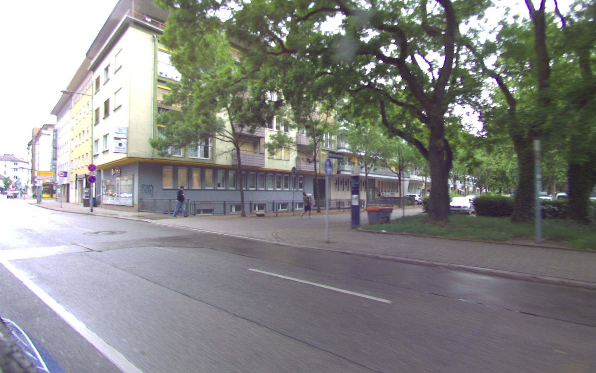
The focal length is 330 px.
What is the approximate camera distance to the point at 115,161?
25246 millimetres

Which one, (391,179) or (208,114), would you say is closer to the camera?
(208,114)

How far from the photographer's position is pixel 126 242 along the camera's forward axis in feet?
34.0

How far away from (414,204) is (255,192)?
2579 cm

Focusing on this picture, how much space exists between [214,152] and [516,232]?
2283 cm

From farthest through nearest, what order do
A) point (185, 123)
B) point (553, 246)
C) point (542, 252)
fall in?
1. point (185, 123)
2. point (553, 246)
3. point (542, 252)

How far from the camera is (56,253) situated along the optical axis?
26.3 feet

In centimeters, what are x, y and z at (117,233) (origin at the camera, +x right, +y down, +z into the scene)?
(-696, 174, 1277)

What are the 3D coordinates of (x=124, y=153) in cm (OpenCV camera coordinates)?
(-1192, -222, 2274)

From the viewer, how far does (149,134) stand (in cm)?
2395

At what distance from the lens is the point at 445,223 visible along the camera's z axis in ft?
39.4

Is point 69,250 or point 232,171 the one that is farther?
point 232,171

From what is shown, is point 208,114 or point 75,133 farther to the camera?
point 75,133

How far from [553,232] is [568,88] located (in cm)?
568

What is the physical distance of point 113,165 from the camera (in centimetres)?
2672

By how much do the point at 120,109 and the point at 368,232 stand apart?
2133cm

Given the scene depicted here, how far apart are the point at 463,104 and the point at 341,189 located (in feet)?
94.6

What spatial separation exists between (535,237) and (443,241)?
8.78 feet

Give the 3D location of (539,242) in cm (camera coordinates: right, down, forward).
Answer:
(669, 151, 926)

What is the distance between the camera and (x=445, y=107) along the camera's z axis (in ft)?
48.0

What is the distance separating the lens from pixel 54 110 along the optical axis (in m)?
55.6

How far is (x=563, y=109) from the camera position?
10041 millimetres

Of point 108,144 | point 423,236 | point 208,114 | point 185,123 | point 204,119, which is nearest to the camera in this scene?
point 423,236
